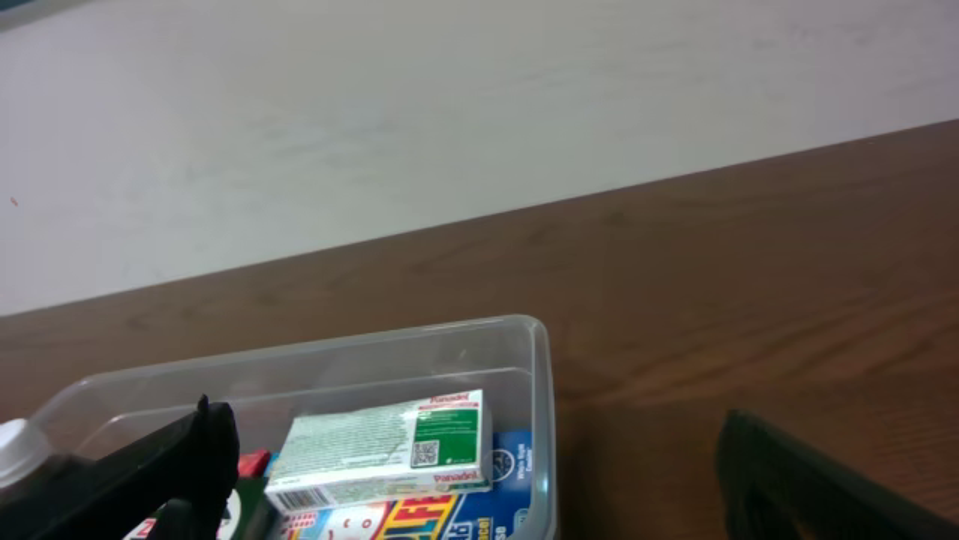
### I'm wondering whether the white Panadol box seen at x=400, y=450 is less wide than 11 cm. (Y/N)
Y

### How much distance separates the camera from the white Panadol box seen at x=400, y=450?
0.249 m

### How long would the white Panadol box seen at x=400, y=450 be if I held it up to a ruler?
0.120 m

